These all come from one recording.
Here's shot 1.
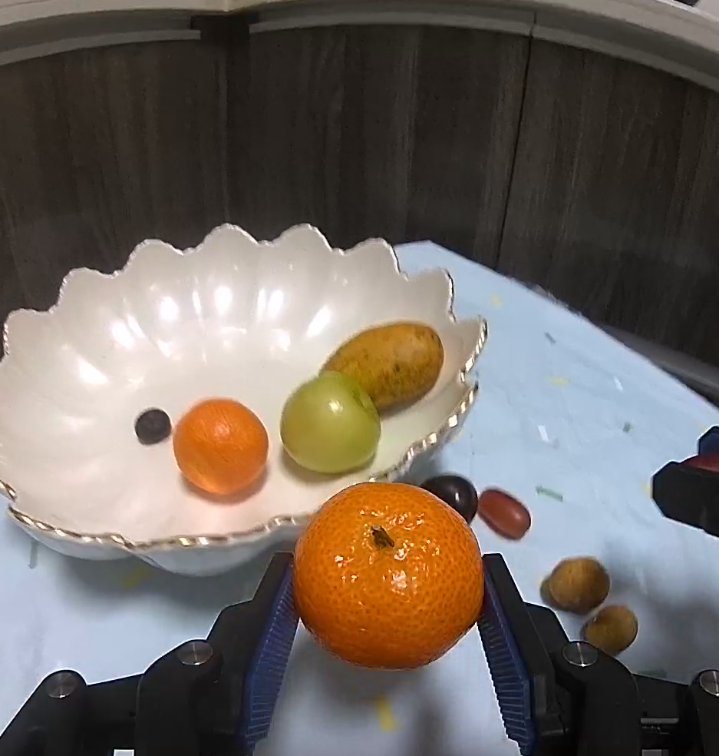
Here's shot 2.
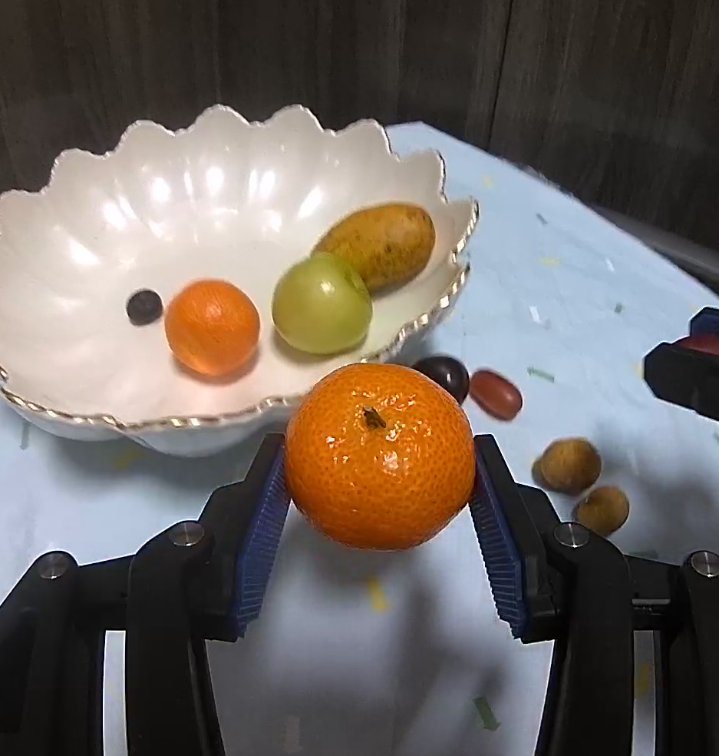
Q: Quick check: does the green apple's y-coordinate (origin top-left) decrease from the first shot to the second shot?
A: Yes
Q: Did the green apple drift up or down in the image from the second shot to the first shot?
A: Down
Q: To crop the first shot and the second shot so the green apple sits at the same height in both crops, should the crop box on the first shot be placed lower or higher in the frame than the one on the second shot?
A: Lower
